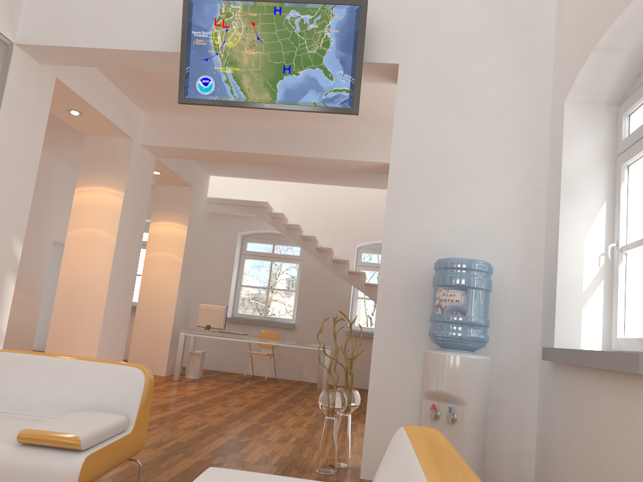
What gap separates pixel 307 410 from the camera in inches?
259

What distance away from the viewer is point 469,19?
4206 mm

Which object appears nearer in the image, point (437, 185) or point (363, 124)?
point (437, 185)

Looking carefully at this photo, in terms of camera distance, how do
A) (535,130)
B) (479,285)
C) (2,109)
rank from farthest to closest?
(2,109), (535,130), (479,285)

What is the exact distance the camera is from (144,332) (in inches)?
341

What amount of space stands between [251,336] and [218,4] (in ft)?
17.0

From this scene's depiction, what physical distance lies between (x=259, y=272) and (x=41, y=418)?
9962 millimetres

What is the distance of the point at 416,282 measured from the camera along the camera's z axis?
392cm

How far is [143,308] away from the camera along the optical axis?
28.6ft

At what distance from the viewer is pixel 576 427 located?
2957 mm

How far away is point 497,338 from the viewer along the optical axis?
12.4 feet

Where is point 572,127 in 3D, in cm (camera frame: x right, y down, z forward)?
(166, -75, 368)

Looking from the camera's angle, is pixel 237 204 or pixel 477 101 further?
pixel 237 204

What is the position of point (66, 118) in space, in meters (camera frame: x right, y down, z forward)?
(-2.89, -1.39, 6.32)

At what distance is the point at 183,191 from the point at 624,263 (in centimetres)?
699

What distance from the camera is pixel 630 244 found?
129 inches

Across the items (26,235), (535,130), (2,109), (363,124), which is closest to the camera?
(535,130)

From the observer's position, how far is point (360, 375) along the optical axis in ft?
33.0

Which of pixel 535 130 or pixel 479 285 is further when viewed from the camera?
pixel 535 130

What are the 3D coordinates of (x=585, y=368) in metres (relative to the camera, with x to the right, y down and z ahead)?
(1.38, 0.66, 2.90)

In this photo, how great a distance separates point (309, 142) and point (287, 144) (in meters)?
0.27

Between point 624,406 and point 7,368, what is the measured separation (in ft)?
9.82

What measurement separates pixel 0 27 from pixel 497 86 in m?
3.89
